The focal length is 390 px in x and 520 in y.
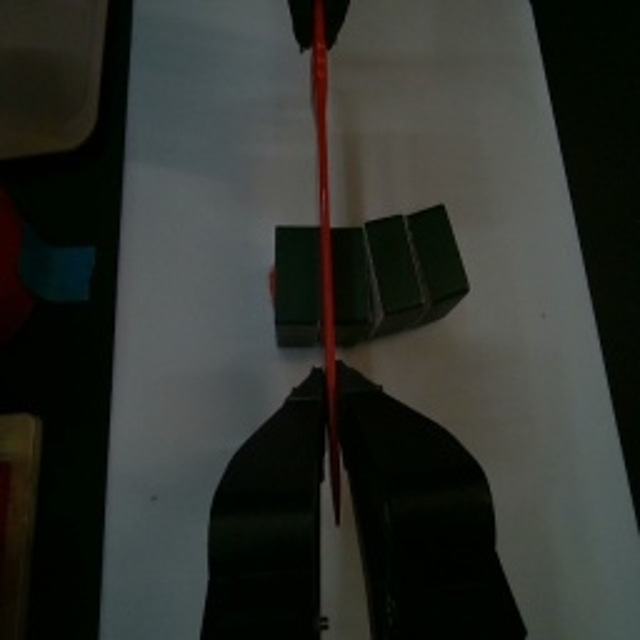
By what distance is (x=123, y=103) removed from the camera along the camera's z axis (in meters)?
0.216

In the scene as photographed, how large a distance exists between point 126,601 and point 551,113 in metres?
0.287

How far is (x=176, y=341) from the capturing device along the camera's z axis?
0.183m

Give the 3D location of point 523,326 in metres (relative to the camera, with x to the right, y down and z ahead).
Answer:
(0.101, 0.002, 0.192)

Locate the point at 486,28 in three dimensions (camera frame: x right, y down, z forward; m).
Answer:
(0.103, -0.137, 0.238)

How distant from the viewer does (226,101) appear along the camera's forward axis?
21.7 centimetres

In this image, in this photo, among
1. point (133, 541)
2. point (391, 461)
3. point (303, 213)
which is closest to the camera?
point (391, 461)

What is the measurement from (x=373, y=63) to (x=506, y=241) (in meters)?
0.109

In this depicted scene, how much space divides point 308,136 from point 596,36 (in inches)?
7.54

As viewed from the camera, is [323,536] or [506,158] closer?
[323,536]

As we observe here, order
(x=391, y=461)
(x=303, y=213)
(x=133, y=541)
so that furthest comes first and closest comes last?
(x=303, y=213)
(x=133, y=541)
(x=391, y=461)

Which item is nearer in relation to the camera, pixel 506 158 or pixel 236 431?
pixel 236 431

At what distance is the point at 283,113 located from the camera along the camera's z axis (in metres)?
0.216

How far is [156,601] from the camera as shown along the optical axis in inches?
6.16

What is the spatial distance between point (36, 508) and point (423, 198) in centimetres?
21.4

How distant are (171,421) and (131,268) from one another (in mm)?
62

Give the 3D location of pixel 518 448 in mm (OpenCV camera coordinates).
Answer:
(91, 44, 178)

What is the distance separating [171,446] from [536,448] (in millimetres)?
167

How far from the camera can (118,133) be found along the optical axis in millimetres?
211

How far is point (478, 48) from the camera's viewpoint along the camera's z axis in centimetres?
23.4

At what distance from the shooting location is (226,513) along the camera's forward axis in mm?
71

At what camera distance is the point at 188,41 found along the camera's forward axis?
22.7 centimetres

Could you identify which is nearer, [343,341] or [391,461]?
[391,461]
